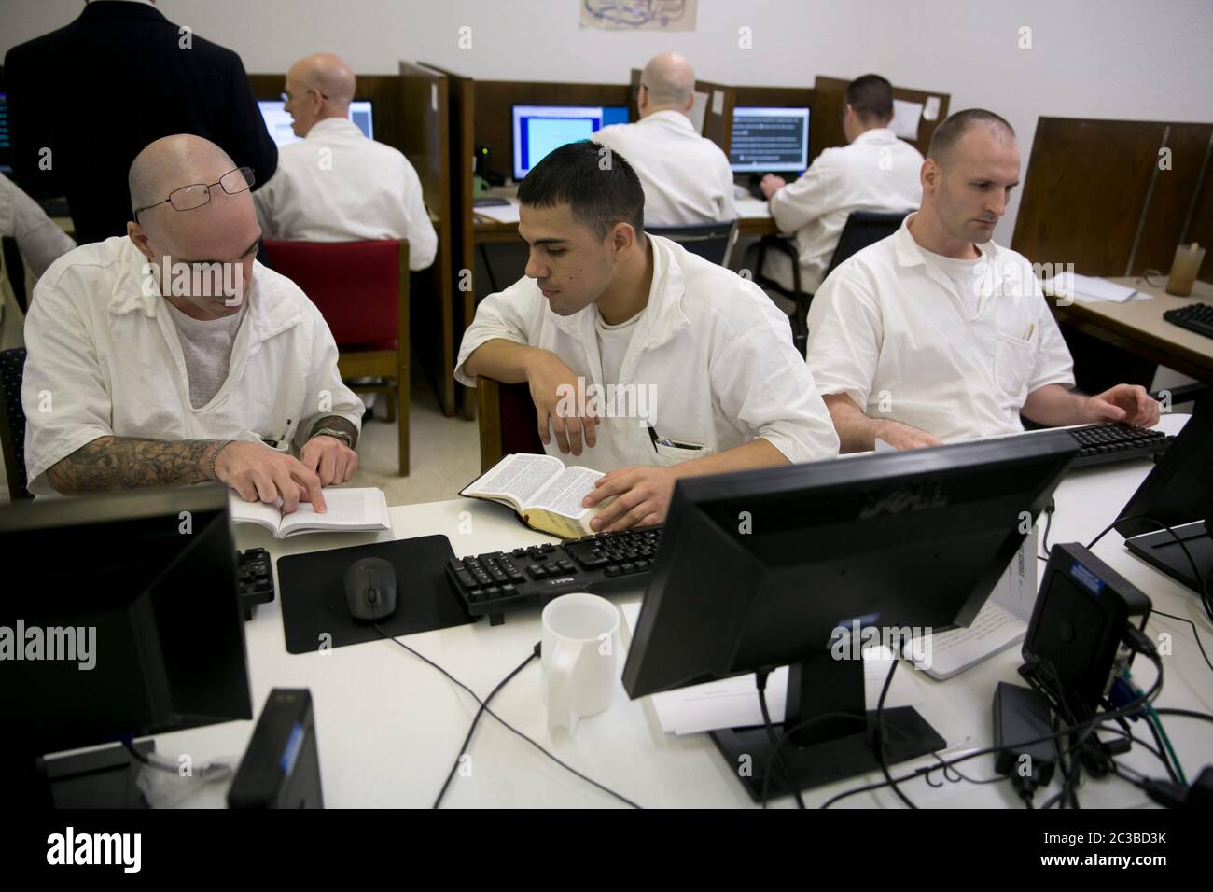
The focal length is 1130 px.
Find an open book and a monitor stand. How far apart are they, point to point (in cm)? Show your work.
Open book: pixel (312, 522), depth: about 152.0 cm
Monitor stand: pixel (826, 731), depth: about 122.4 cm
Difference in the image plane: about 66.7 cm
Depth difference = 152.0 - 122.4 = 29.6 cm
Straight-line distance = sqrt(difference in the image plane^2 + depth difference^2) = sqrt(66.7^2 + 29.6^2) = 73.0 cm
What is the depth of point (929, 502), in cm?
109.2
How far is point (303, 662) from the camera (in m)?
1.296
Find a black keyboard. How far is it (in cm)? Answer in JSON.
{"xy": [553, 570], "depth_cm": 142.0}
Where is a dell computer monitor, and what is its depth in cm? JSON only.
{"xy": [831, 580], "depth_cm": 111.4}
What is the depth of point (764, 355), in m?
1.782
